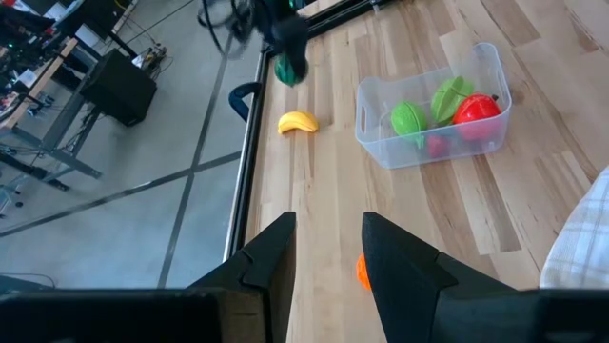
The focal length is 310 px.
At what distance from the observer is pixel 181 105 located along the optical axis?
2994mm

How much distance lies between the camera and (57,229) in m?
2.905

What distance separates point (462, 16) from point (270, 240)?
669 millimetres

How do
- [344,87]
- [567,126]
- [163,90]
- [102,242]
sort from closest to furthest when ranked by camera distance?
[567,126], [344,87], [102,242], [163,90]

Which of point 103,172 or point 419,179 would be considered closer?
point 419,179

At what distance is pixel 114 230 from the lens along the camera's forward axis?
241.9cm

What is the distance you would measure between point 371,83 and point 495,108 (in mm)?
187

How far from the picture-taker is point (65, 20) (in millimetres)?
3095

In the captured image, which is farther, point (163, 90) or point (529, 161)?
point (163, 90)

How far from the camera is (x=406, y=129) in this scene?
463mm

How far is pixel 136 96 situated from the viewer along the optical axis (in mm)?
3160

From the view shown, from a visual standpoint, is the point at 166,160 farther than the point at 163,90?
No

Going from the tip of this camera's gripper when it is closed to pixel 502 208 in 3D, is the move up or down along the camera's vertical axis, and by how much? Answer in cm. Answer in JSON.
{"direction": "down", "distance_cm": 2.4}

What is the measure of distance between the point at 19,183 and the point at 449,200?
4.910 meters

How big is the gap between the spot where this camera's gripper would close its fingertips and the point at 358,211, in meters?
0.379

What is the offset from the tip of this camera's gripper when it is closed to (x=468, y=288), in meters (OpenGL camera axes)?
(0.021, -0.003, 0.051)

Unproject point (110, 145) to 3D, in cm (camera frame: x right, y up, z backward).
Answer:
(-212.8, 31.0, -332.2)

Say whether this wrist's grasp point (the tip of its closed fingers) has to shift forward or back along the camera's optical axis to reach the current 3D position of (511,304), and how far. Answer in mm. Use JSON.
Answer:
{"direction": "back", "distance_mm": 68}

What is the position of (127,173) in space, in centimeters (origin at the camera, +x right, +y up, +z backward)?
(-162.6, 0.0, -278.7)

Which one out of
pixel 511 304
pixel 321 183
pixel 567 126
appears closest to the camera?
pixel 511 304

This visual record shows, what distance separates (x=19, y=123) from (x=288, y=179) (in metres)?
3.624

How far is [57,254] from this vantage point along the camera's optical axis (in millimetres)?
2645

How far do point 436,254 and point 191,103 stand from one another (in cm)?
312.1

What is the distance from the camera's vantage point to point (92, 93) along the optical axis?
288.5 centimetres

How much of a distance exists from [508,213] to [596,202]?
0.081 metres

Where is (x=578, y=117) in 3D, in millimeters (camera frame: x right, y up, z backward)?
(348, 72, -390)

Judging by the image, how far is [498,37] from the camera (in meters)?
0.516
